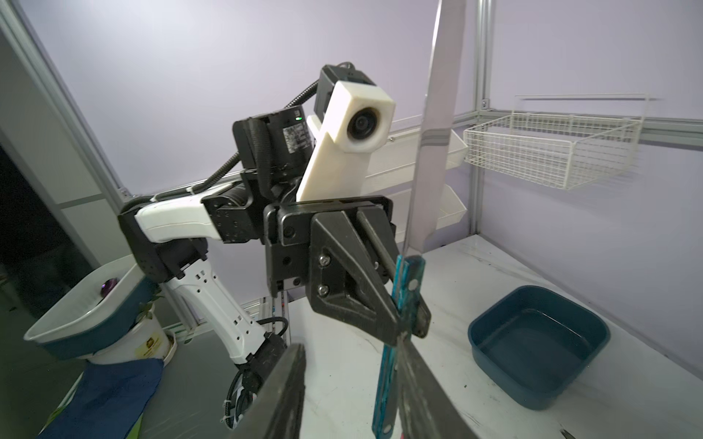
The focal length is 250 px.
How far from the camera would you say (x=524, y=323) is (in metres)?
0.573

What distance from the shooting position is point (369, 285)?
12.7cm

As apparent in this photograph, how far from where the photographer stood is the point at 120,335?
0.571m

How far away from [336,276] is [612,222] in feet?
2.252

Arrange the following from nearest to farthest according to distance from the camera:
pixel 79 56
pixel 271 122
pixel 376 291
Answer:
pixel 376 291
pixel 271 122
pixel 79 56

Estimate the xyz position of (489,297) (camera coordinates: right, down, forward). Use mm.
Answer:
(379, 214, 657)

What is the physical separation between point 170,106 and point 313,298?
0.630 meters

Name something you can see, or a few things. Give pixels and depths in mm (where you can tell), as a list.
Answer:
- teal tub [533, 342]: 533 mm
- knife [433, 152]

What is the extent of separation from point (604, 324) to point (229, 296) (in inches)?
28.34

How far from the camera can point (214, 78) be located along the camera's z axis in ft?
1.886

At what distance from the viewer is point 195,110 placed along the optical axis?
588mm

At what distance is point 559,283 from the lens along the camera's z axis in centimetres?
67.9

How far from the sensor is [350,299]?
0.511 feet

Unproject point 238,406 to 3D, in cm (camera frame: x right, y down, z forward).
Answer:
(-23.3, 39.2, 52.9)

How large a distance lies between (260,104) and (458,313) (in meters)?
0.707

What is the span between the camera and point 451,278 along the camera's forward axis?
0.742 meters

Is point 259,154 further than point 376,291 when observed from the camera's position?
Yes

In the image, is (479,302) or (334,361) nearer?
(334,361)
